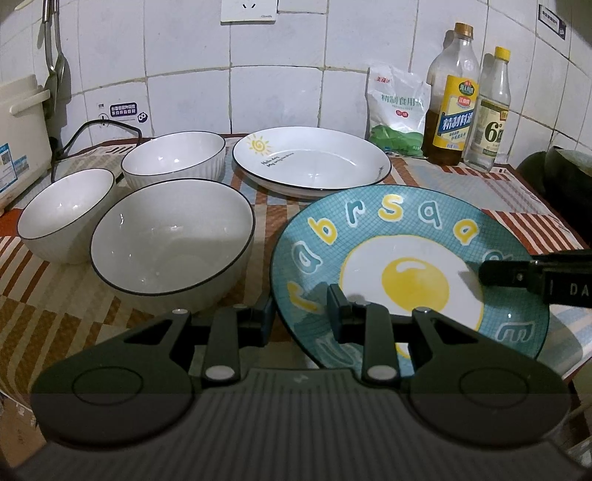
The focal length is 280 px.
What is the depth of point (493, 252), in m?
0.185
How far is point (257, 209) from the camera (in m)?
0.286
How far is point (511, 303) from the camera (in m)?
0.147
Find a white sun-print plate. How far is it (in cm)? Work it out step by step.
Position in the image: (305, 162)
Edge pixels: (233, 157), (390, 168)
Span in the image = sqrt((390 - 233)^2 + (168 - 157)^2) = 157 px
Physical span: about 19.3 cm
Depth = focal length * physical span / span in the image = 280 * 19.3 / 157 = 34.4 cm
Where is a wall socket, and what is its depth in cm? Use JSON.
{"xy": [235, 10], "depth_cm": 31.6}
